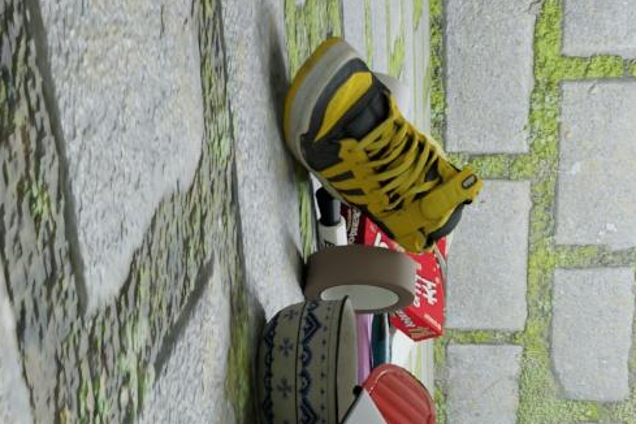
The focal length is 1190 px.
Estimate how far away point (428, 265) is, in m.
1.246
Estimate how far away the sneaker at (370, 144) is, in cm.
93.4
